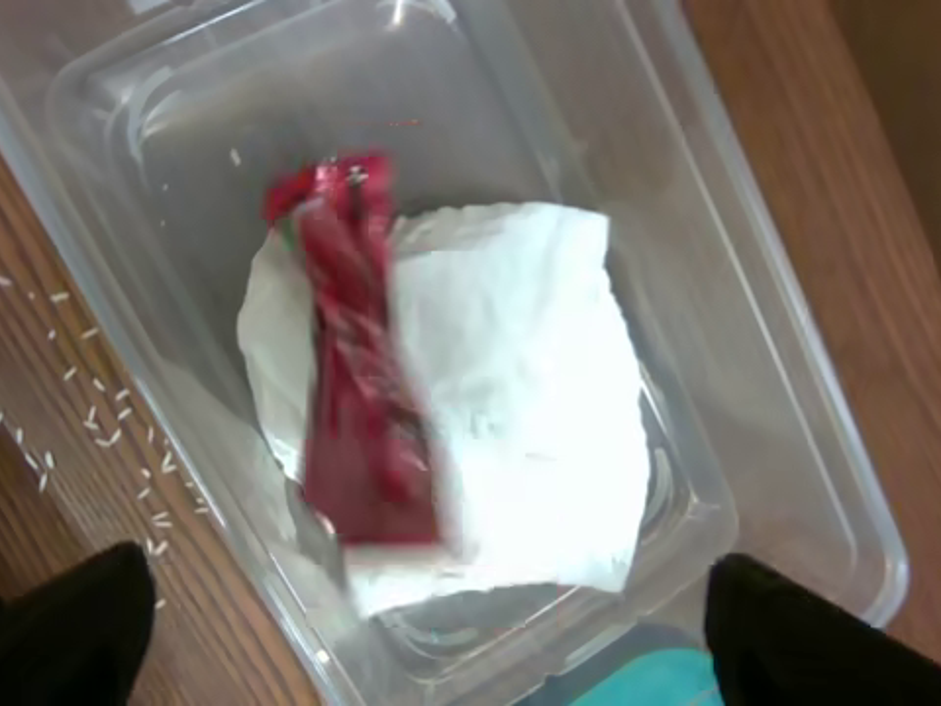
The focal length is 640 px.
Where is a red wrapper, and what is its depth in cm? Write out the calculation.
Pixel: (328, 206)
Endpoints: (323, 165), (378, 543)
Size in pixels = √((378 - 323)² + (543 - 165)²) = 382 px
Real size ≈ 13.6 cm
Depth = focal length × real size / size in pixels = 640 × 13.6 / 382 = 22.8 cm
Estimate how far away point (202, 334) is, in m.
0.261
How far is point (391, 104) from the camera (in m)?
0.272
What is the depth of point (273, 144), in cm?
26.1
